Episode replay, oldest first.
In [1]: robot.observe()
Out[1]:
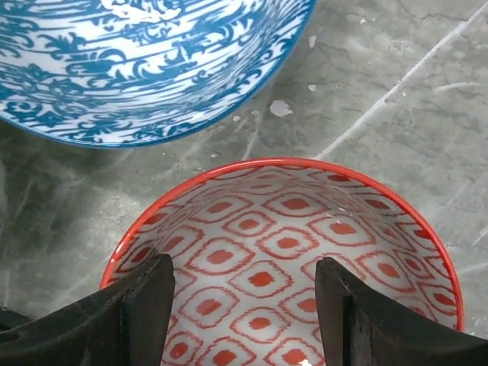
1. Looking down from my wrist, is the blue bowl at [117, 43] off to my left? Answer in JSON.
{"estimate": true}
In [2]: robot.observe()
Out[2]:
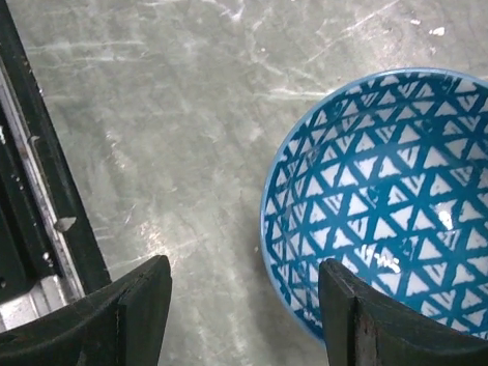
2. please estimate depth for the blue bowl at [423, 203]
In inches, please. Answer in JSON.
{"estimate_in": 7.7}
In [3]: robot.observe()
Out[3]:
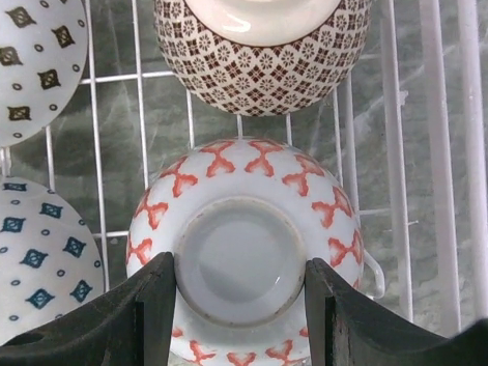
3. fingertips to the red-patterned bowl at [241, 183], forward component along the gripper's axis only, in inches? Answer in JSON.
{"estimate_in": 1.1}
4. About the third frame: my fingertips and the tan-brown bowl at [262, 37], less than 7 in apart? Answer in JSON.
{"estimate": true}
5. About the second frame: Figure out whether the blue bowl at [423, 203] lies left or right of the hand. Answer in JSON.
{"estimate": "right"}
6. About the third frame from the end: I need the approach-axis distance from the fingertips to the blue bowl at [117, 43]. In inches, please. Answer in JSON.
{"estimate_in": 2.3}
